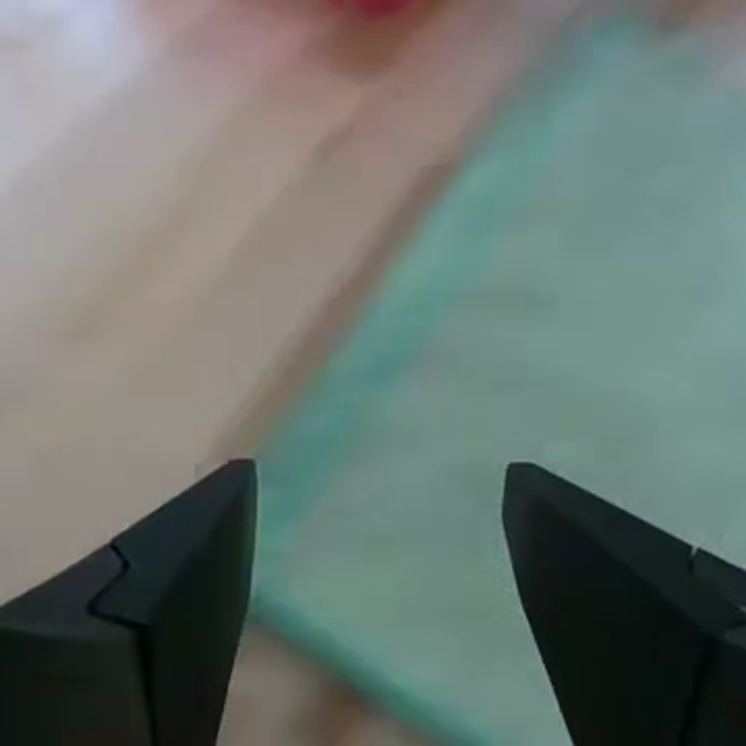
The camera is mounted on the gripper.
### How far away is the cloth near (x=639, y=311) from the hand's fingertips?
About 7.8 inches.

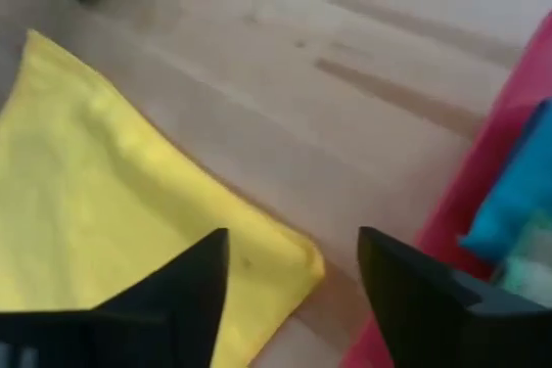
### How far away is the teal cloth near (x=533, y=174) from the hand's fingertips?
About 4.6 inches.

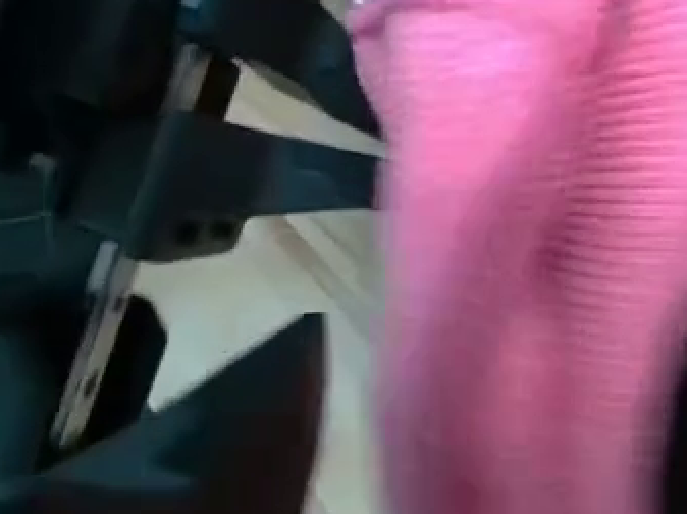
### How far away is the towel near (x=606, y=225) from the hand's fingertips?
About 1.3 inches.

